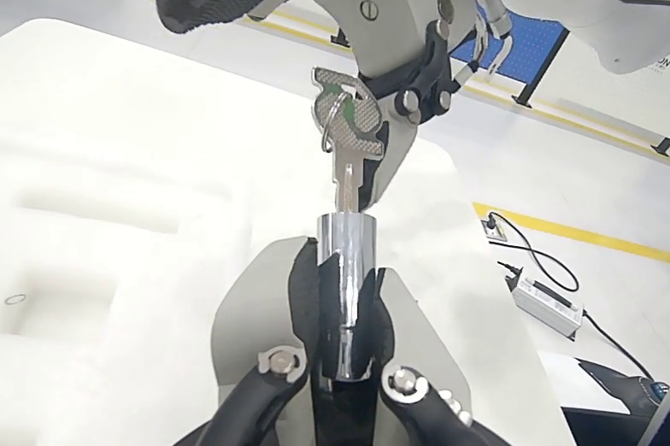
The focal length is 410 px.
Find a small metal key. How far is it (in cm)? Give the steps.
Pixel: (348, 118)
Opposite edges: (321, 143), (379, 128)
Apparent size = √((379 - 321)² + (143 - 128)²) = 60 px
Real size ≈ 2.0 cm
Depth = focal length · real size / apparent size = 410 · 2.0 / 60 = 13.7 cm
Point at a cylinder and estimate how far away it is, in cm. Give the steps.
Pixel: (344, 237)
Opposite edges: (346, 212), (346, 381)
Apparent size = 381 - 212 = 169 px
Real size ≈ 5.0 cm
Depth = focal length · real size / apparent size = 410 · 5.0 / 169 = 12.1 cm
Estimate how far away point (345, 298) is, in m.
0.117
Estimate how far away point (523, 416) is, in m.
0.321
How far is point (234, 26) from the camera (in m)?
2.366
